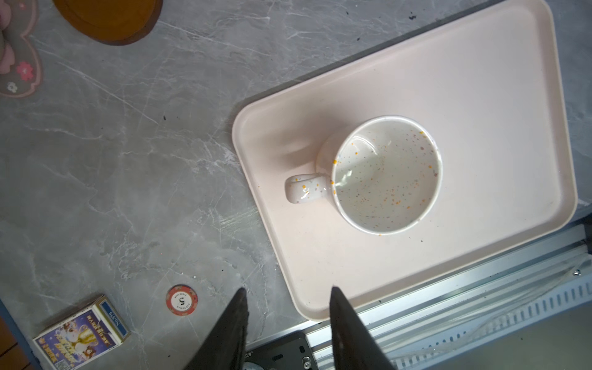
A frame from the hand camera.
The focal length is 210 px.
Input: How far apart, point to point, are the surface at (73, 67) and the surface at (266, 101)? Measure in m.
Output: 0.217 m
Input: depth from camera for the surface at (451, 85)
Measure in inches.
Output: 9.7 in
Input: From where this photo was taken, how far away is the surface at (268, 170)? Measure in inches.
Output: 9.9 in
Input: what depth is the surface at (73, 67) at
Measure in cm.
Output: 23.0 cm
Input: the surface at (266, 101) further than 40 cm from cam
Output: no
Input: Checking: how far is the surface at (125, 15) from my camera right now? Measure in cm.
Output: 21.8 cm
